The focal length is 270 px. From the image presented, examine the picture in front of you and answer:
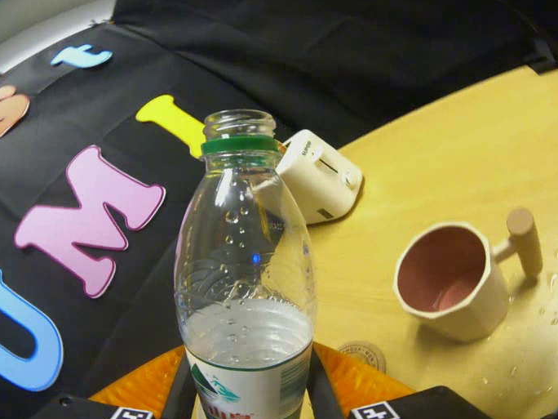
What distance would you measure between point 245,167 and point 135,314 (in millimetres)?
581

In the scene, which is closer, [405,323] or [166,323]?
[405,323]

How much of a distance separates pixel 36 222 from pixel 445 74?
131.0cm

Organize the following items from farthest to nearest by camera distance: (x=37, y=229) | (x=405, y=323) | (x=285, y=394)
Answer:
(x=37, y=229) → (x=405, y=323) → (x=285, y=394)

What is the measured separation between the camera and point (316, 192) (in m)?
0.46

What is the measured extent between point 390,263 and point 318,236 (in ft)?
0.67

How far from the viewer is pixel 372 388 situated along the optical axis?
3.08 inches

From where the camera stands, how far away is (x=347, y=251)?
0.43 metres

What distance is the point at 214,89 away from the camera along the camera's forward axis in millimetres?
953

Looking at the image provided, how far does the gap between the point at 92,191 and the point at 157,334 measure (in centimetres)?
44.2

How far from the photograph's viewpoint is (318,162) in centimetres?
46.2

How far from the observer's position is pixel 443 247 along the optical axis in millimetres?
196

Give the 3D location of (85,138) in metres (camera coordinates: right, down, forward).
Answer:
(-0.556, -0.262, 0.612)

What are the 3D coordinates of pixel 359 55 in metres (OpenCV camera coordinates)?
(0.294, -0.625, 0.763)

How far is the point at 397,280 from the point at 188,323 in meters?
0.16

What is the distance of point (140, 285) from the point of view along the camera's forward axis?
0.53 m

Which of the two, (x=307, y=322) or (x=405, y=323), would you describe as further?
(x=405, y=323)

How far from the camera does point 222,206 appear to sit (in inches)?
3.61

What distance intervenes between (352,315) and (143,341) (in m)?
0.47

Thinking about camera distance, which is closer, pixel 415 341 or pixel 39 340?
pixel 415 341

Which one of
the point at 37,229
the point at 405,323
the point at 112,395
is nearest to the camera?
the point at 112,395

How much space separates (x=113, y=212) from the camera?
22.52 inches

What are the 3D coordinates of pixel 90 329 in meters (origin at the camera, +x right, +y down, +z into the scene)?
(-0.417, 0.297, 0.429)
